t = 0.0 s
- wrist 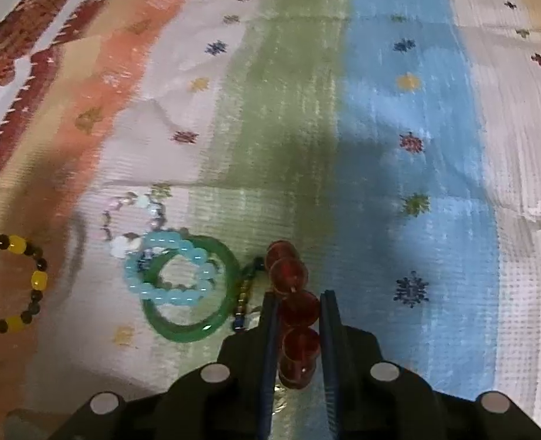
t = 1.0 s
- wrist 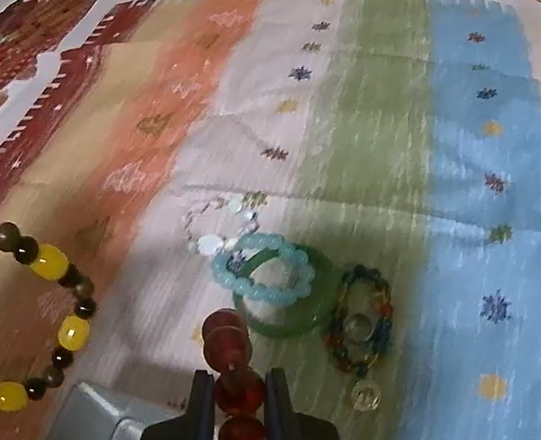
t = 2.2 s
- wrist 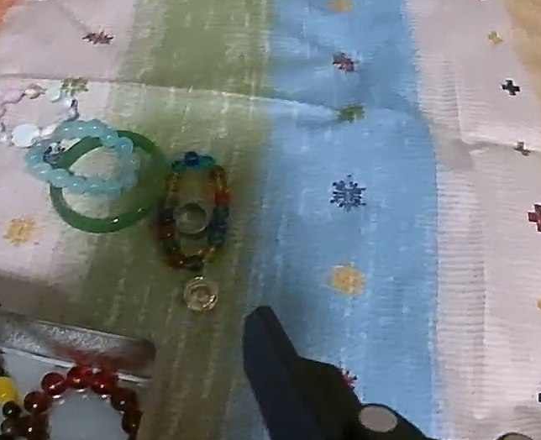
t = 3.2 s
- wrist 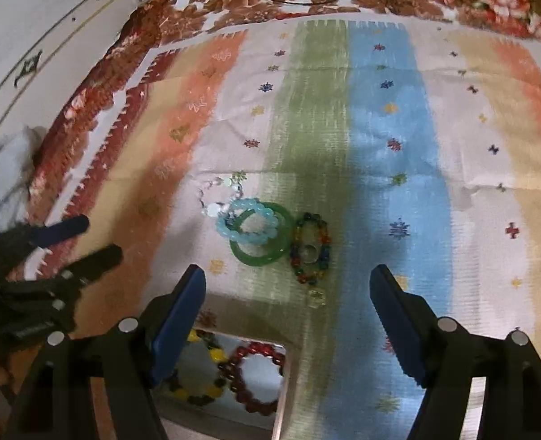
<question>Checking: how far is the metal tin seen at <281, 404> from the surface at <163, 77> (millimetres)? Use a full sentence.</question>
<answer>The real-world distance between the metal tin seen at <281, 404> and the surface at <163, 77> is approximately 632 millimetres.</answer>
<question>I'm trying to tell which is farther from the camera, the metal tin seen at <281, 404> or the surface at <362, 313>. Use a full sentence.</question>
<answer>Ranking the metal tin seen at <281, 404> and the surface at <362, 313> by depth, the farther comes out as the surface at <362, 313>.</answer>
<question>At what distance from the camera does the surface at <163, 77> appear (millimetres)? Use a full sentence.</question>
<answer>The camera depth at the surface at <163, 77> is 530 millimetres.</answer>
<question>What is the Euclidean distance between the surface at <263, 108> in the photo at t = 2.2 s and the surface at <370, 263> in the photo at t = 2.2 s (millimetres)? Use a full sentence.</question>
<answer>The 3D distance between the surface at <263, 108> in the photo at t = 2.2 s and the surface at <370, 263> in the photo at t = 2.2 s comes to 126 millimetres.</answer>
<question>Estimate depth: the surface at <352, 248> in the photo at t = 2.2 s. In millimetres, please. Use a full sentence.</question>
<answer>The distance from the camera to the surface at <352, 248> in the photo at t = 2.2 s is 302 millimetres.</answer>
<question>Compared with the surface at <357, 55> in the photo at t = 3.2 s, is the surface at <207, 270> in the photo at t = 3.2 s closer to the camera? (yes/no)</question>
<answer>yes</answer>
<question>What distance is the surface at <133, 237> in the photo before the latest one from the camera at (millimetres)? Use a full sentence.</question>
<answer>Seen from the camera, the surface at <133, 237> in the photo before the latest one lies at a depth of 290 millimetres.</answer>
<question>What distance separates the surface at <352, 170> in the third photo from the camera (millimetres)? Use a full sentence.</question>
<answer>The distance between the lens and the surface at <352, 170> in the third photo is 327 millimetres.</answer>
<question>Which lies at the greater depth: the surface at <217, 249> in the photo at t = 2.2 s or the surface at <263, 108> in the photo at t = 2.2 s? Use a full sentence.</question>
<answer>Ranking the surface at <217, 249> in the photo at t = 2.2 s and the surface at <263, 108> in the photo at t = 2.2 s by depth, the farther comes out as the surface at <263, 108> in the photo at t = 2.2 s.</answer>
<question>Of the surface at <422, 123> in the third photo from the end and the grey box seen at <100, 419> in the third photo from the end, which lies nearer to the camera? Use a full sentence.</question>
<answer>Of the surface at <422, 123> in the third photo from the end and the grey box seen at <100, 419> in the third photo from the end, the camera is closer to the grey box seen at <100, 419> in the third photo from the end.</answer>
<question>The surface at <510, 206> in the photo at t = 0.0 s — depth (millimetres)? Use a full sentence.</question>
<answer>The distance between the lens and the surface at <510, 206> in the photo at t = 0.0 s is 217 millimetres.</answer>
